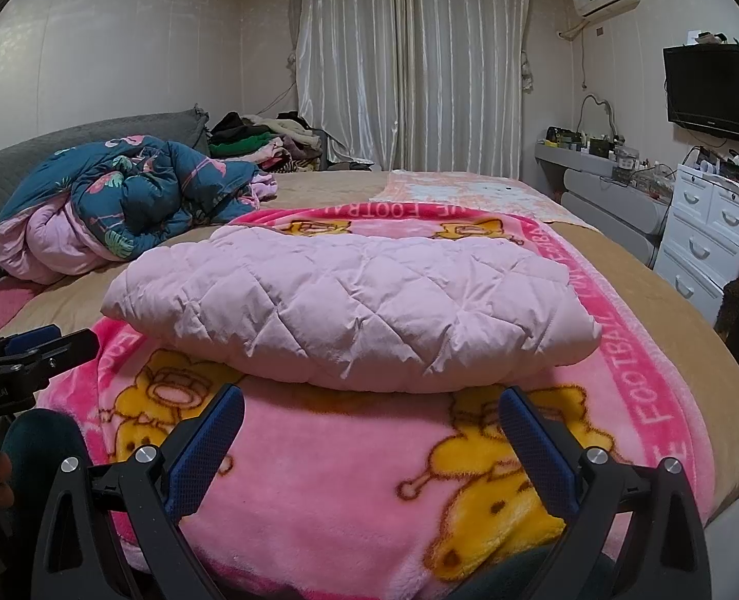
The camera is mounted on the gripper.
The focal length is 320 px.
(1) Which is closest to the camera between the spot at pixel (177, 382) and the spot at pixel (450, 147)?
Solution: The spot at pixel (177, 382).
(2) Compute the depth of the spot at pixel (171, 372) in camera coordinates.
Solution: 32.9 centimetres.
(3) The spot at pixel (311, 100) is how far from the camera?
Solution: 247.4 centimetres.
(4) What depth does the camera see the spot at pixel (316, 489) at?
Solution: 22.3 centimetres.
